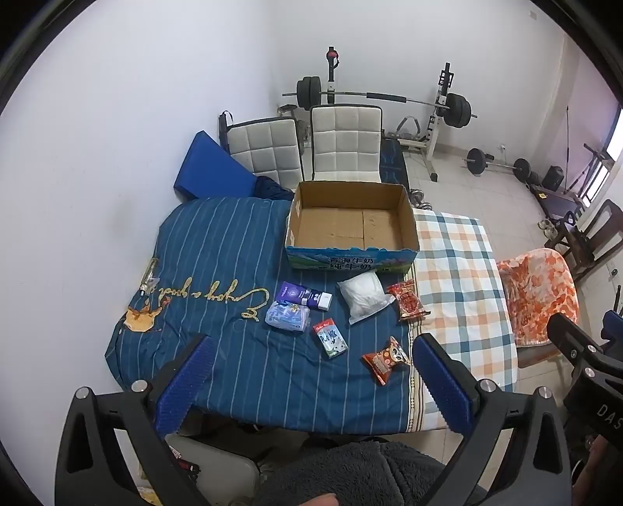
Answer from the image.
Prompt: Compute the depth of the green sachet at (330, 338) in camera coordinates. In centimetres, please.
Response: 55.3 centimetres.

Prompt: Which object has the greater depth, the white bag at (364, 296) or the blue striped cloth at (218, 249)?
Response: The blue striped cloth.

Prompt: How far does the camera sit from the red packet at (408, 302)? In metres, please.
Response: 0.587 metres.

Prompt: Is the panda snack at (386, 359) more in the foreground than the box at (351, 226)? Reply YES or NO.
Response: YES.

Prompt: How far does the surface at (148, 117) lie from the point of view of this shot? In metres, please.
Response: 0.548 metres.

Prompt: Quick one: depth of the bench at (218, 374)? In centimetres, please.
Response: 52.8 centimetres.

